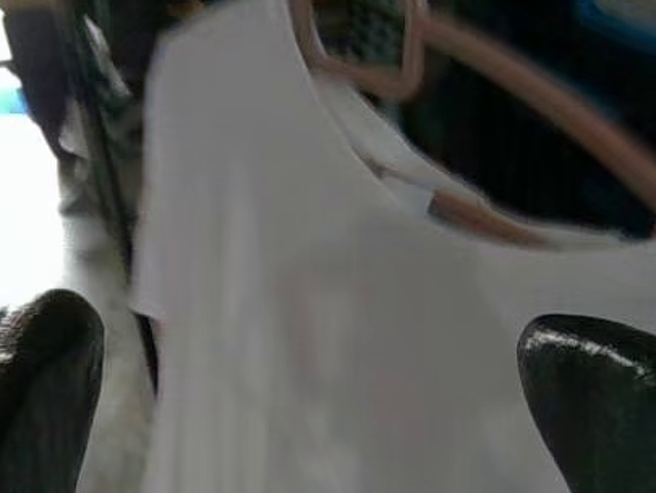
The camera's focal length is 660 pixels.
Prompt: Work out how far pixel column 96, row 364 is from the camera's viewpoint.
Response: 9.3 cm.

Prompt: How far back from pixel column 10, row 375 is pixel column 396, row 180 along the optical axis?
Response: 22.7 cm.

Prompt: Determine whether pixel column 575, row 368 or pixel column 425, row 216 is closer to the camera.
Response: Pixel column 575, row 368.

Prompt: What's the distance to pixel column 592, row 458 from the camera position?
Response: 8.5 cm.

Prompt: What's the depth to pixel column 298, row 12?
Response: 32.3 cm.

